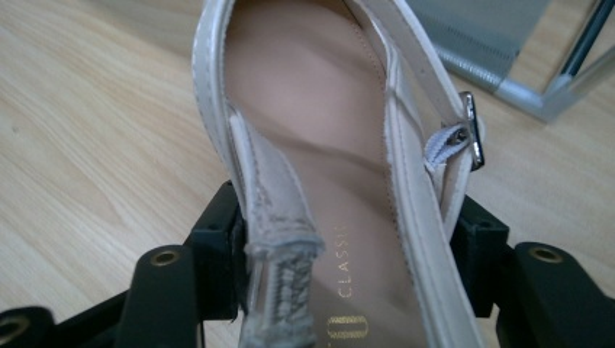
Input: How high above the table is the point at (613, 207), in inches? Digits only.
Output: 0.0
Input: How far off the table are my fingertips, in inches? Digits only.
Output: 2.5
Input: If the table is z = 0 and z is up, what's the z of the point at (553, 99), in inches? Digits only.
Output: 0.7
